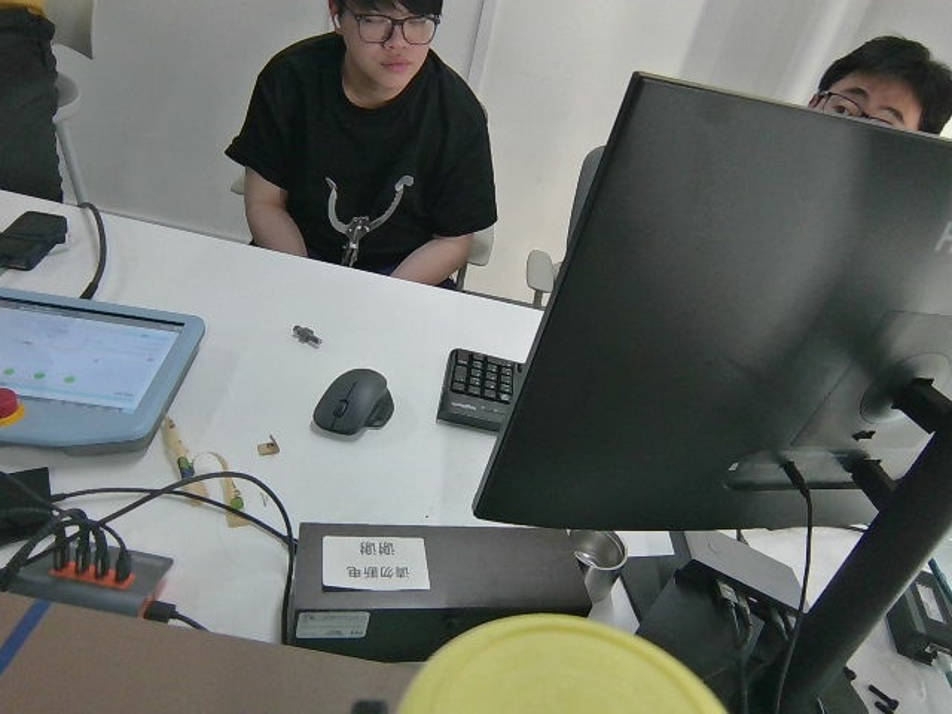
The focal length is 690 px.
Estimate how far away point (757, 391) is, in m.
0.445
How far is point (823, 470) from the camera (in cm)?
52.1
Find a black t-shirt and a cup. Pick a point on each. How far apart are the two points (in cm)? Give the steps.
Black t-shirt: at (305, 137), depth ≈ 130.9 cm
Cup: at (600, 551), depth ≈ 63.1 cm
Gap across the image ≈ 73.9 cm
Depth gap = 130.9 − 63.1 = 67.8 cm
Total distance = √(gap across the image² + depth gap²) = √(73.9² + 67.8²) = 100.3 cm
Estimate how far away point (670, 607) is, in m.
0.585
